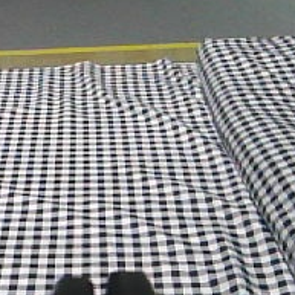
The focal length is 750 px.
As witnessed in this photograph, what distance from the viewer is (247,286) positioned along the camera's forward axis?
0.878 m

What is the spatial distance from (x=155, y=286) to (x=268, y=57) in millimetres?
599

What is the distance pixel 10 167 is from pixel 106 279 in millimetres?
314

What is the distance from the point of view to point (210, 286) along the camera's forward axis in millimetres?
874

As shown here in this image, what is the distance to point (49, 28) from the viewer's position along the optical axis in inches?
135.11

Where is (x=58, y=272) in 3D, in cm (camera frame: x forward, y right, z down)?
(88.7, -10.4, 14.8)

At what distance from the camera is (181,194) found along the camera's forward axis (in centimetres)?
104.4

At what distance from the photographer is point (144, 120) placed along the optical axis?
49.45 inches

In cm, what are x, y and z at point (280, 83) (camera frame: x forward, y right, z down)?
(124.3, 21.5, -10.4)

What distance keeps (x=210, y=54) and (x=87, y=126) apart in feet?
0.947

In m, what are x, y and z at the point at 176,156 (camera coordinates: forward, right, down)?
(1.142, 0.043, 0.014)

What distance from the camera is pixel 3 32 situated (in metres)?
3.367

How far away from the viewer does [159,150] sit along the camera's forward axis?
1158mm

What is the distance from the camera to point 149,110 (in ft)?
4.246

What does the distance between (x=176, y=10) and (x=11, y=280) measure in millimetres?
2925

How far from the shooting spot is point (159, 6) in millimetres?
3693
